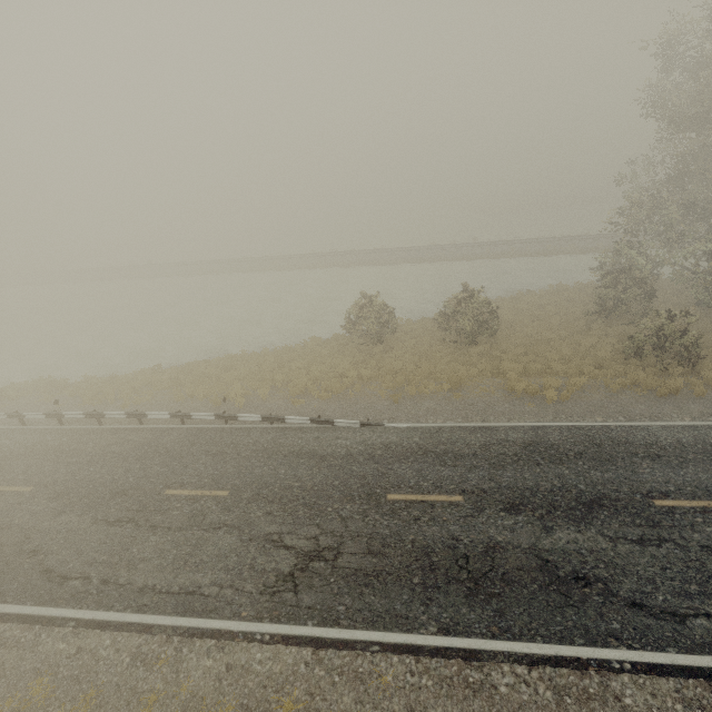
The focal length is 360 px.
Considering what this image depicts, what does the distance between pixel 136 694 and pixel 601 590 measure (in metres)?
10.3

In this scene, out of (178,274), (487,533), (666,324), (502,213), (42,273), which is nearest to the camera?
(487,533)

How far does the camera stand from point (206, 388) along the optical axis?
18.0 m

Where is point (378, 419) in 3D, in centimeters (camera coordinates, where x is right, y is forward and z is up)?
(94, 1471, -264)

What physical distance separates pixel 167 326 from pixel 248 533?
23.7 meters

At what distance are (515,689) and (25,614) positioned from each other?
11.6 m

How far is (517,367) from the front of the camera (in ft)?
57.2

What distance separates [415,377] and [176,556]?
37.6 ft

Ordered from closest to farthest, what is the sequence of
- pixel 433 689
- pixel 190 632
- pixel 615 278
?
1. pixel 433 689
2. pixel 190 632
3. pixel 615 278

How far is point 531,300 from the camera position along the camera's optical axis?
25.2 meters

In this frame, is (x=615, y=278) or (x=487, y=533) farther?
(x=615, y=278)

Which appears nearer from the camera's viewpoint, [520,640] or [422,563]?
[520,640]

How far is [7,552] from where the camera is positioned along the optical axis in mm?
10453

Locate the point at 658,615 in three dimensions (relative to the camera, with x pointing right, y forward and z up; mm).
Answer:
(6446, 7598, -5544)

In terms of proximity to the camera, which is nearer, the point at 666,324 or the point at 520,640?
the point at 520,640

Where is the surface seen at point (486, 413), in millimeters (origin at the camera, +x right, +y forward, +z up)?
(5316, 14477, -2330)

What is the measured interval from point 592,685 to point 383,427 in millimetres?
8698

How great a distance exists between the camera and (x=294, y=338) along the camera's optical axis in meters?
23.9

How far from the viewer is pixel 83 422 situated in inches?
654

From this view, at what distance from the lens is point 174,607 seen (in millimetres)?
8680

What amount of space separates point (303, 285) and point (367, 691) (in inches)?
1283

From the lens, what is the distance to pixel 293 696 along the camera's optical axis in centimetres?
709

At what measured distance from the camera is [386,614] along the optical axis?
811 centimetres
